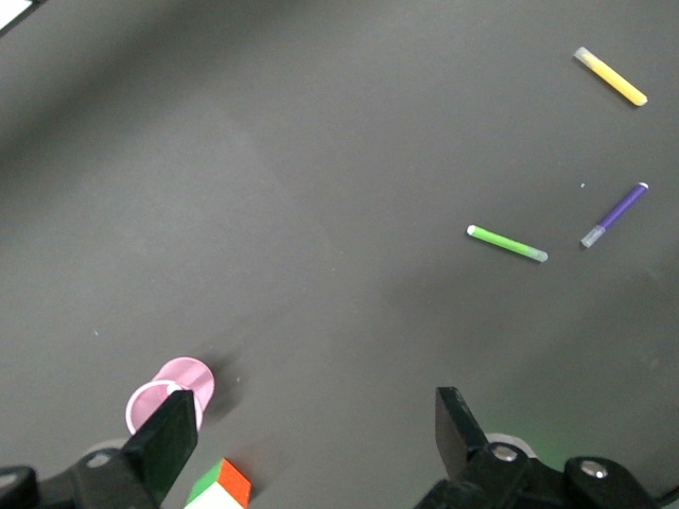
gripper lateral delta to the pink cup at pixel <185, 373> (centimeters; use signs: + is left) = 20.1
remaining stroke from fingertips to the pink cup at pixel <185, 373> (centimeters) = 37.2
